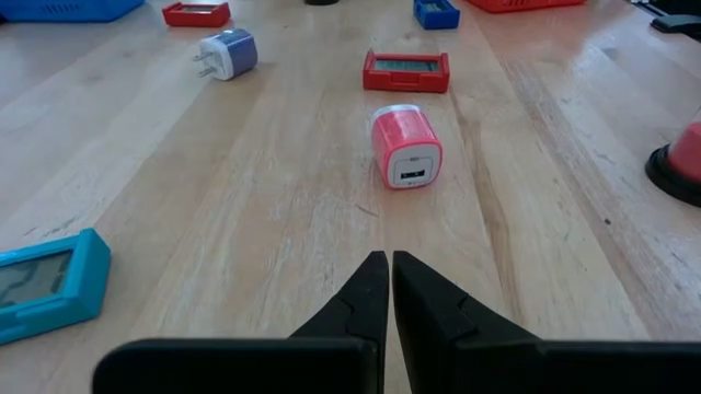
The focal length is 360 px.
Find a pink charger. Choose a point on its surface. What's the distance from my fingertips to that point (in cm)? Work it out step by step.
Where the fingertips would meet: at (386, 262), depth ≈ 11.0 cm
Pink charger: at (408, 147), depth ≈ 16.5 cm
Ahead = object depth − fingertip depth = 16.5 − 11.0 = 5.5 cm
Right of the fingertips ≈ 1.5 cm
Down from the fingertips ≈ -4.4 cm
Distance = √(ahead² + right² + down²) = √(5.5² + 1.5² + (-4.4)²) = 7.2 cm
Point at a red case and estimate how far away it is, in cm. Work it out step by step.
Position in the image: (380, 80)
Opposite edges: (364, 70), (449, 73)
Span in pixels = √((449 − 364)² + (73 − 70)²) = 85 px
Actual span ≈ 6.1 cm
Depth = focal length × actual span / span in pixels = 360 × 6.1 / 85 = 25.8 cm
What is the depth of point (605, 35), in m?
0.33
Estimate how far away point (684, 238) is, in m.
0.16
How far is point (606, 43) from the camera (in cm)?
32.0
